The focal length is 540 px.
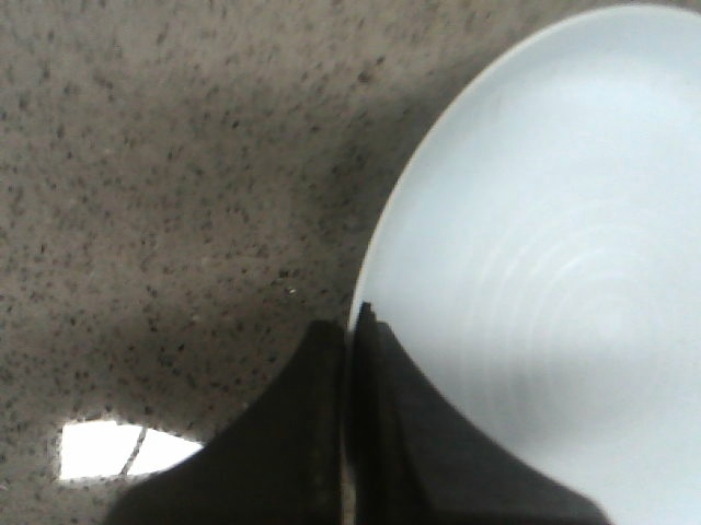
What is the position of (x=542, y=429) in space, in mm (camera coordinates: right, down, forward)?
(59, 59, 168)

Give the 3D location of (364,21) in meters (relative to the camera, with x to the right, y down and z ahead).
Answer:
(0.004, -0.072, 0.178)

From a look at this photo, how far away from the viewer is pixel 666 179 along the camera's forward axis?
0.174 meters

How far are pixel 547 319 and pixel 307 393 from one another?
10.5cm

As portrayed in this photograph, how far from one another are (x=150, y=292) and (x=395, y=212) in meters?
0.077

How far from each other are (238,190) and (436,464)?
0.119m

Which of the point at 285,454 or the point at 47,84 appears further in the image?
the point at 47,84

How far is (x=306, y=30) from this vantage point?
176mm

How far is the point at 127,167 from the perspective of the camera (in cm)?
16.5

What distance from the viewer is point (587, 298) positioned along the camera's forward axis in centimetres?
17.0

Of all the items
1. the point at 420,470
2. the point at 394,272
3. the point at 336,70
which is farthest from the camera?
the point at 336,70

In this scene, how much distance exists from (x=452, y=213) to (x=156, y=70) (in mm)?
102

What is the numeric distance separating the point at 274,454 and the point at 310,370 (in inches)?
1.12

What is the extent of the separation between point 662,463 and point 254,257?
14.6cm

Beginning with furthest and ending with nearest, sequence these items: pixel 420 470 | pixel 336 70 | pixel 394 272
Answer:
pixel 336 70 → pixel 394 272 → pixel 420 470

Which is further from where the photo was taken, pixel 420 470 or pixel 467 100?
pixel 467 100

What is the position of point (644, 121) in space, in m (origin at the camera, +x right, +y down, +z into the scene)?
(0.092, -0.037, 0.171)

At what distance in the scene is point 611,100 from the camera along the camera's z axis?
0.167 m

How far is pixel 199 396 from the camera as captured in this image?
0.527ft

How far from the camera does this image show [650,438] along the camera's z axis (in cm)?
17.5

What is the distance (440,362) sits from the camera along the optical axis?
0.517 feet

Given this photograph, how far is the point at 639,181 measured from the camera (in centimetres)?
17.2
